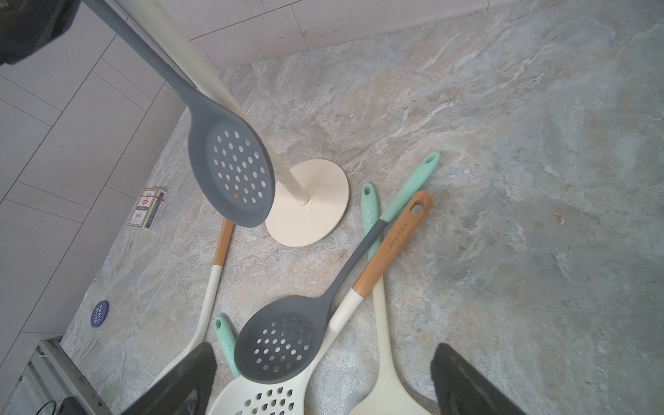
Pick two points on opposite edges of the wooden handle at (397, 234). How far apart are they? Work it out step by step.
True size ~ 12.6 cm
Edge pixels: (356, 292), (428, 193)
Apparent size = sqrt((428 - 356)**2 + (292 - 193)**2) = 122 px
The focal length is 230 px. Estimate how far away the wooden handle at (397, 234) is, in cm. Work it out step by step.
Distance from the camera = focal length * true size / apparent size = 230 * 12.6 / 122 = 23.8 cm
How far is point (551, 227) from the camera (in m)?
0.230
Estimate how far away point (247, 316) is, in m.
0.337
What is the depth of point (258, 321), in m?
0.298
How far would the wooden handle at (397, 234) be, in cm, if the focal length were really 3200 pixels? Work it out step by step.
Distance from the camera = focal length * true size / apparent size = 3200 * 12.6 / 122 = 330.5 cm
